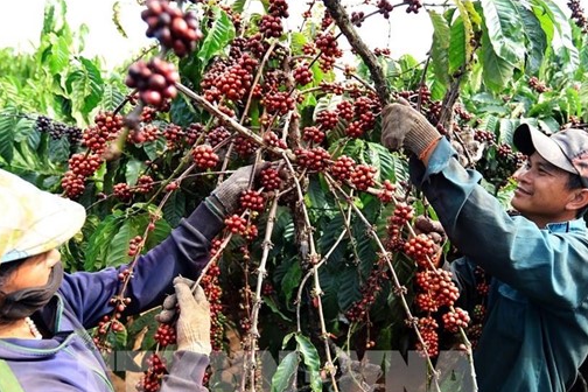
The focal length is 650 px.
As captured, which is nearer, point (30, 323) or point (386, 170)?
point (30, 323)

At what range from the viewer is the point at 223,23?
2.25m

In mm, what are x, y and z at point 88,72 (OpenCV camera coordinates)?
(-869, -520, 2715)

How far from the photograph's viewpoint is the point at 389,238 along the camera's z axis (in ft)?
6.93

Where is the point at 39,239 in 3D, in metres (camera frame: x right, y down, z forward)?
(-0.55, 0.09, 1.37)

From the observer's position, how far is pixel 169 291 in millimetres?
2070

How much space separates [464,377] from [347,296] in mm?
490

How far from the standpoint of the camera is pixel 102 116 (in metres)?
1.99

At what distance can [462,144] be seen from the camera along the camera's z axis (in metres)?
2.30

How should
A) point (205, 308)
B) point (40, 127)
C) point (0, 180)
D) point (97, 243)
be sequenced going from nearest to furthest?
point (0, 180) < point (205, 308) < point (97, 243) < point (40, 127)

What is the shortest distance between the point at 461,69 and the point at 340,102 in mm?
590

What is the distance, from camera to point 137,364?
2.76 metres

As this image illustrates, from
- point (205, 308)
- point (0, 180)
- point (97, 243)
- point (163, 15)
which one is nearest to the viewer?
point (163, 15)

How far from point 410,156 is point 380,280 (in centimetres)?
42

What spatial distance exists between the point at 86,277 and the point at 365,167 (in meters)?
0.89

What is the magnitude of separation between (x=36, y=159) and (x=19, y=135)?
24 cm

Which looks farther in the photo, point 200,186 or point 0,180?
point 200,186

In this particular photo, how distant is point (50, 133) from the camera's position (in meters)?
2.74

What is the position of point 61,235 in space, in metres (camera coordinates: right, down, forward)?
(-0.52, 0.09, 1.42)

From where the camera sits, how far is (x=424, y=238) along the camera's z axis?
5.88 feet

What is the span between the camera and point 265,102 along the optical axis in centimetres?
202

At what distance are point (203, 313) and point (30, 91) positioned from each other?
312 cm
